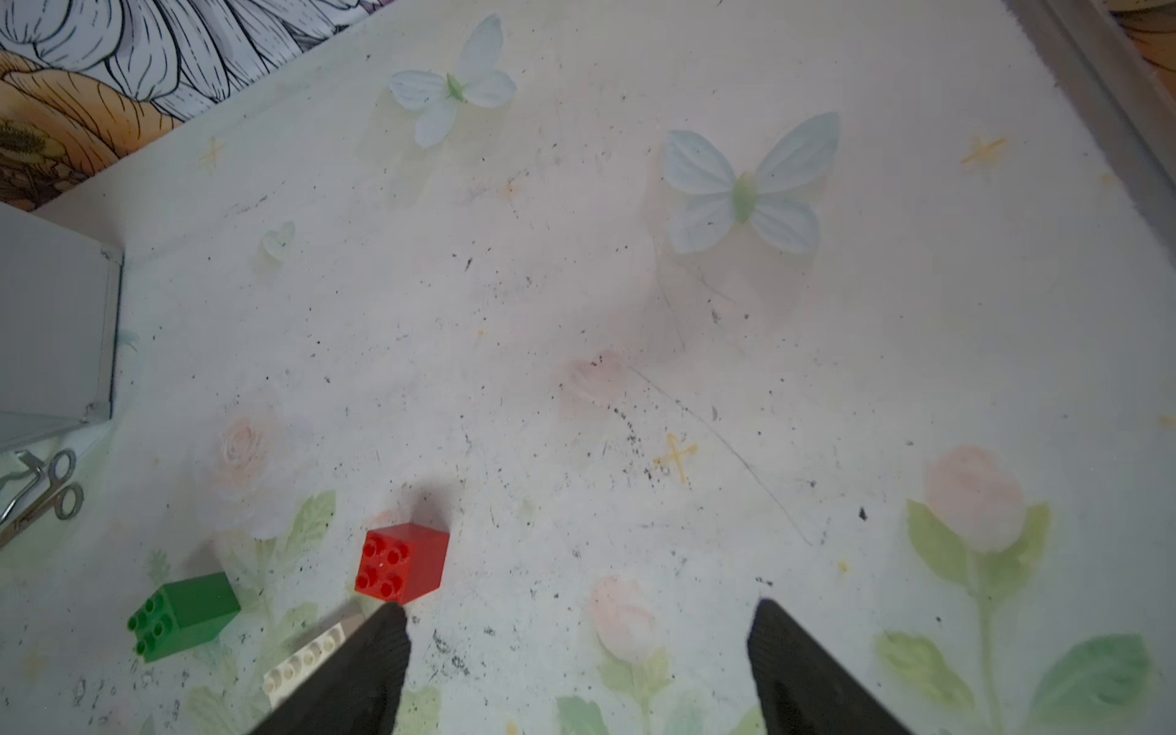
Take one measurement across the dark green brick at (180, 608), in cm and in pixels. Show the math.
True size ≈ 4.3 cm
Edges: (171, 582), (193, 646)
Size in the image = √((193 - 171)² + (646 - 582)²) = 68 px
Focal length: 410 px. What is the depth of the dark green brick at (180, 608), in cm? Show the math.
Depth = focal length × true size / size in the image = 410 × 4.3 / 68 = 25.9 cm
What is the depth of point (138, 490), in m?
0.338
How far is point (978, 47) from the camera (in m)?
0.239
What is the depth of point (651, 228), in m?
0.268
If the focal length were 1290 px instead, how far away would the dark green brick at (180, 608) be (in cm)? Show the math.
Depth = focal length × true size / size in the image = 1290 × 4.3 / 68 = 81.6 cm
